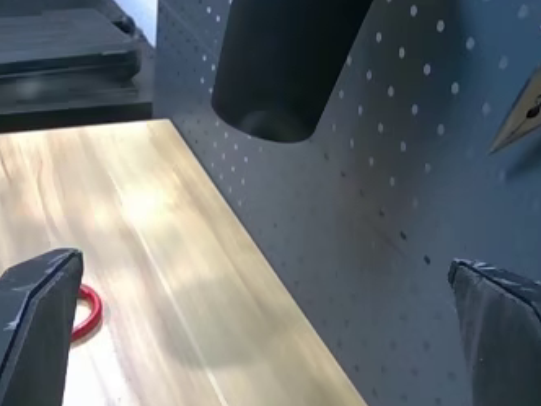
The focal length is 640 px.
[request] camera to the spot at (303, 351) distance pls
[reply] roughly 19.7 inches
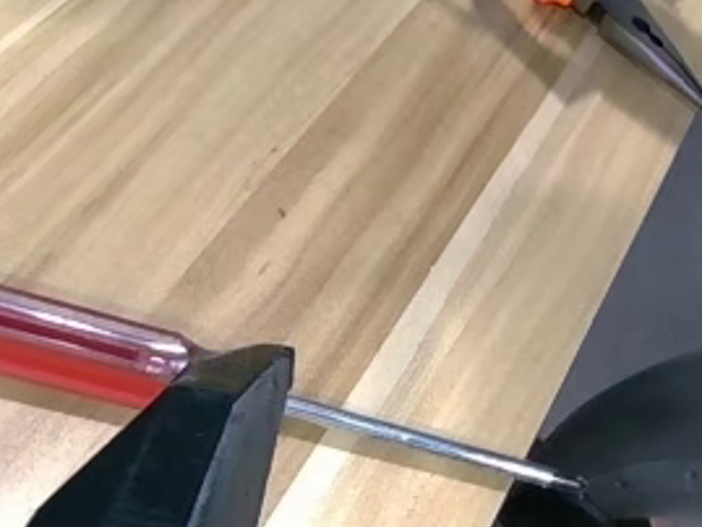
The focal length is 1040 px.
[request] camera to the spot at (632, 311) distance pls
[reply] roughly 46.7 inches
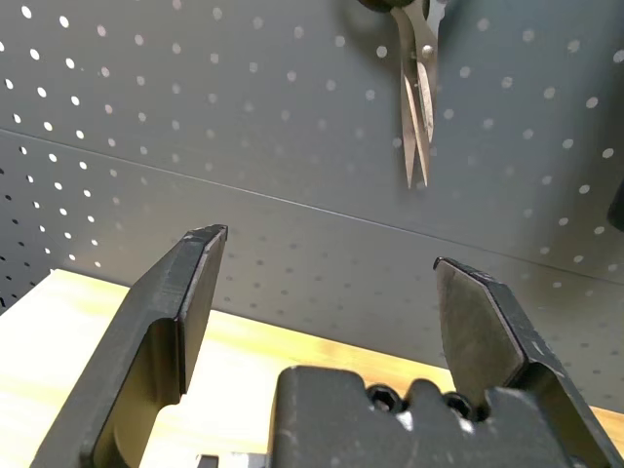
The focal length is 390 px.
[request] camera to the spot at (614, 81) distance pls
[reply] roughly 7.6 inches
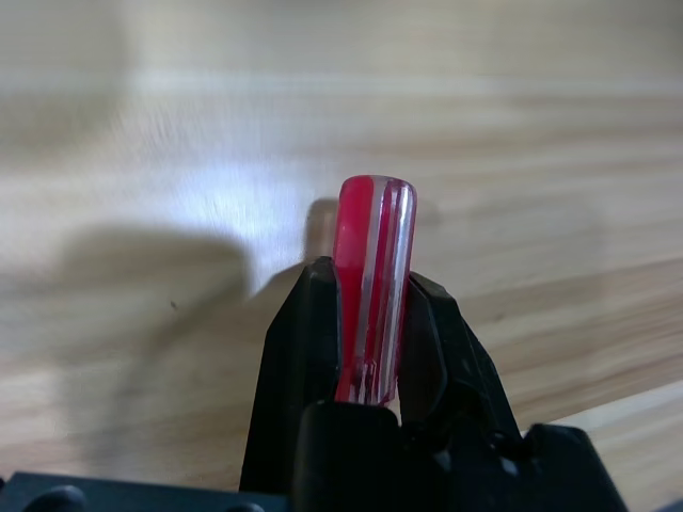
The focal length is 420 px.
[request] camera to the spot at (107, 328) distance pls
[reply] roughly 5.2 inches
